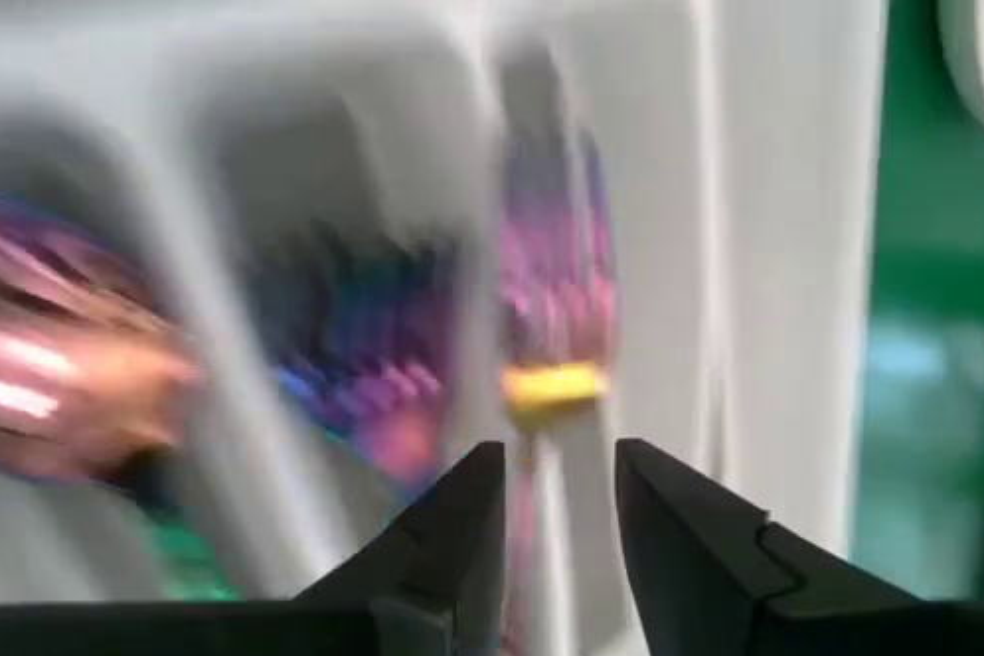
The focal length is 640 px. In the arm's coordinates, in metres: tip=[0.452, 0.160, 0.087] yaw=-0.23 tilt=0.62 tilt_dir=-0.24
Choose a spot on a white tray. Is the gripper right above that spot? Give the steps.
White tray: at (767, 297)
Where the gripper would land: (383, 358)
Error right in the picture ≈ 0.141 m
Error up in the picture ≈ -0.002 m
Picture right, in the arm's axes = (cos(yaw), sin(yaw)) = (cos(-0.23), sin(-0.23)) = (0.974, -0.228)
Picture up, in the arm's axes = (-sin(yaw), cos(yaw)) = (0.228, 0.974)
Move = error right · picture right + error up · picture up = 0.141 · (0.974, -0.228) + (-0.002) · (0.228, 0.974) = (0.137, -0.034) m
Goal = tip + move = (0.452, 0.160) + (0.137, -0.034) = (0.589, 0.126) m
Length of the move = √(0.137² + (-0.034)²) = 0.141 m
Lined up (within 0.02 m)? 0.141 ≥ 0.02, so no
